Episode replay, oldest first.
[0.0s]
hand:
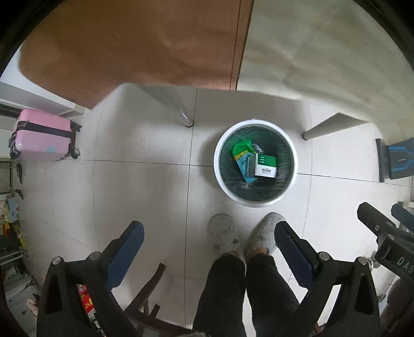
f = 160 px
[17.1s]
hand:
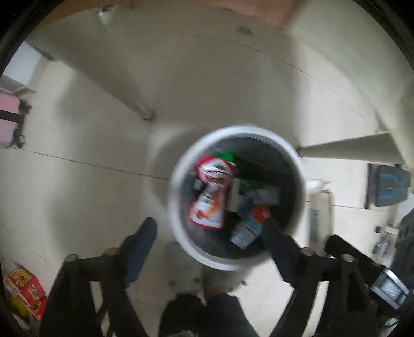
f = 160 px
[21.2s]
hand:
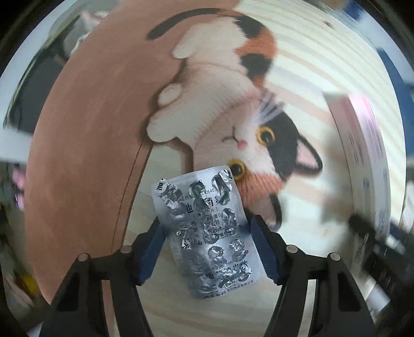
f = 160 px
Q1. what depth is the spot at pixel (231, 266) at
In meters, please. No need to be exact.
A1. Around 0.11 m

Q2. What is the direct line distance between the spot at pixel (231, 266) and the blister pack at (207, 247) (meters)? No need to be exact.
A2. Around 0.03 m

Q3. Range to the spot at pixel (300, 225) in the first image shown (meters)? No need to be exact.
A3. Around 0.67 m

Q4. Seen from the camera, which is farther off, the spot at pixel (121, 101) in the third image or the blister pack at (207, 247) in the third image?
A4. The spot at pixel (121, 101) in the third image

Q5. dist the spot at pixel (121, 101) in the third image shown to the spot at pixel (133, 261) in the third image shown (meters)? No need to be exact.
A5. Around 0.17 m

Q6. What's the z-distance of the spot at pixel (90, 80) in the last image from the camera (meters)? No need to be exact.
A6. Around 0.16 m

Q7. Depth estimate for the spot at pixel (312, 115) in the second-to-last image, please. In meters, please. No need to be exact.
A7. Around 0.56 m

